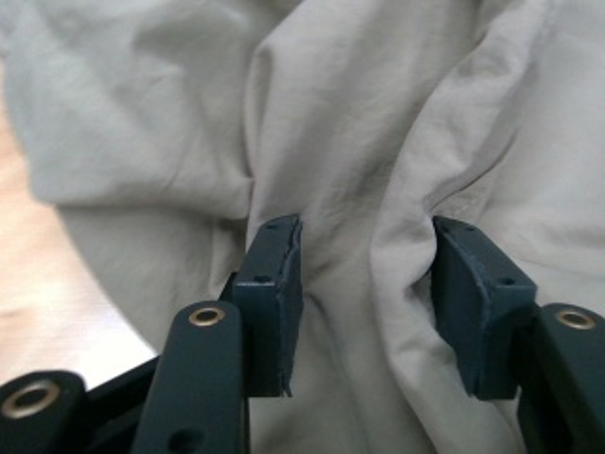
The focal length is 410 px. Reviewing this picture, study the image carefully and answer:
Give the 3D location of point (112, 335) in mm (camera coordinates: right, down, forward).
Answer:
(-49, 28, 110)

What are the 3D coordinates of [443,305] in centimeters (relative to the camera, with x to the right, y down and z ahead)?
(3.1, 1.7, 8.8)

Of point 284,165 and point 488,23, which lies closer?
point 284,165

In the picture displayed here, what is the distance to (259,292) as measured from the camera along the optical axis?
0.074 m

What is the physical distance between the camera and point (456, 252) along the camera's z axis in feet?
0.273

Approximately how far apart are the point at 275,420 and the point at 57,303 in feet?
0.253

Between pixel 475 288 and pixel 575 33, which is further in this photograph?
pixel 575 33

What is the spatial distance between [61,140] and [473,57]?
0.116 metres

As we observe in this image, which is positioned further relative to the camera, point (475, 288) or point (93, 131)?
point (93, 131)

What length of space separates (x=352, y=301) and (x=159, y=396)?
48mm

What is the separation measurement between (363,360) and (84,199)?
0.077 meters

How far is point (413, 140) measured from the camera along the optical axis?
0.324ft

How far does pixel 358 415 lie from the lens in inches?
3.30

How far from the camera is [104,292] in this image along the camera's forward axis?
4.24 inches

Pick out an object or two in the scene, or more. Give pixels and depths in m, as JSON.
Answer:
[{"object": "cloth", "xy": [350, 122], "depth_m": 0.107}]

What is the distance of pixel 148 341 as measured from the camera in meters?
0.093

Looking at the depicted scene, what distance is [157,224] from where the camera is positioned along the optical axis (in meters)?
0.103

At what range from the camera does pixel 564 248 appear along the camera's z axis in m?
0.094
